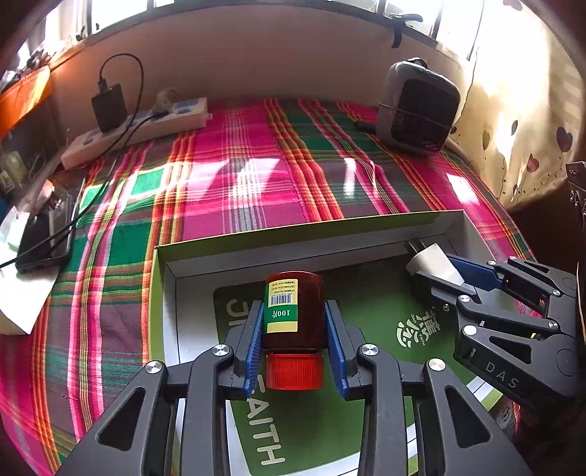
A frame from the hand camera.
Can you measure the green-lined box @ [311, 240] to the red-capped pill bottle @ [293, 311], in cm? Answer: 5.2
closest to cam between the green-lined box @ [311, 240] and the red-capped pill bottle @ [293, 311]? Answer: red-capped pill bottle
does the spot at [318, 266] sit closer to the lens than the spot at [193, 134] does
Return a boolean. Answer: true
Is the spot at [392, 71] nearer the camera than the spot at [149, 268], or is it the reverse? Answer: spot at [149, 268]
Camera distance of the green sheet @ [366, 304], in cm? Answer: 13.8
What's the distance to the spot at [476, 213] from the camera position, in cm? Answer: 22.4
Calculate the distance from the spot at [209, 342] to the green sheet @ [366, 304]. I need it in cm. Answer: 9.9
